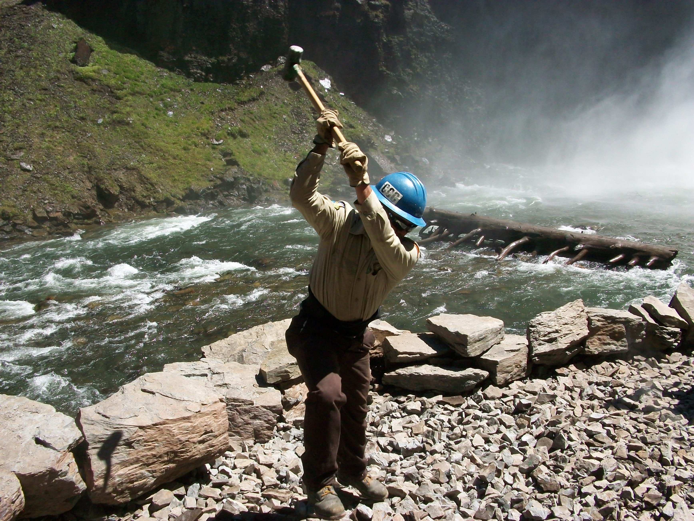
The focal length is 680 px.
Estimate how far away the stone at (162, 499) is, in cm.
320.8
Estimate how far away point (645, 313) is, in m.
6.384
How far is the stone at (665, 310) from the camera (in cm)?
563.1
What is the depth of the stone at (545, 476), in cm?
358.4
